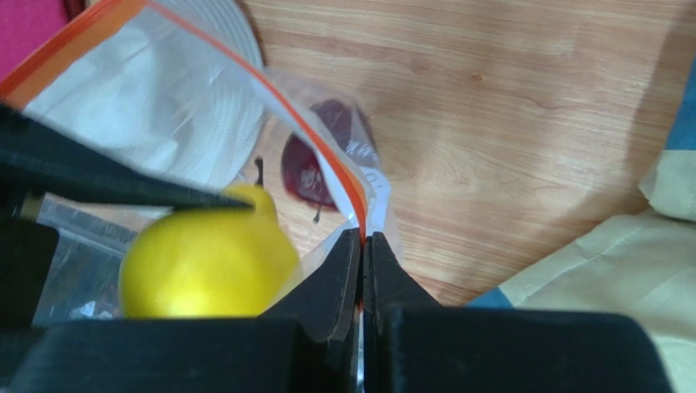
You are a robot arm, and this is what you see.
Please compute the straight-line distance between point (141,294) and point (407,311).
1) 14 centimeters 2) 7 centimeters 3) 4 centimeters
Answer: 1) 14 centimeters
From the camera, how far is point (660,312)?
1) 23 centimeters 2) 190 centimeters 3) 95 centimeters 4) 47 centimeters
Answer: 1) 23 centimeters
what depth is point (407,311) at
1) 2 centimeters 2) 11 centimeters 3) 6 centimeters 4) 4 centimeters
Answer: 4) 4 centimeters
